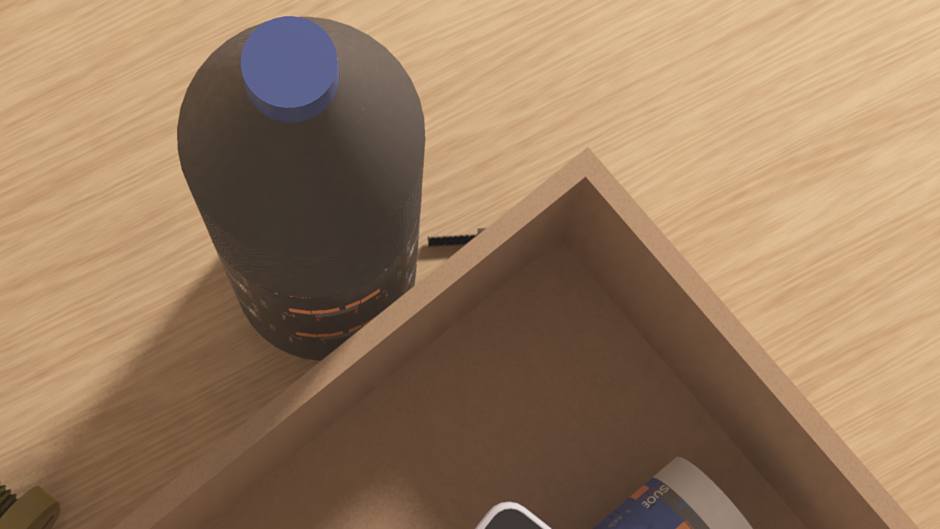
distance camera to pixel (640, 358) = 84.4cm
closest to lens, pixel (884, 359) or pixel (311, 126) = pixel (311, 126)
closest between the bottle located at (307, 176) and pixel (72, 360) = the bottle located at (307, 176)
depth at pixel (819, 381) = 84.9cm
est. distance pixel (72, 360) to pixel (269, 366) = 9.4cm
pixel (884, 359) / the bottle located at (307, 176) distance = 37.9cm
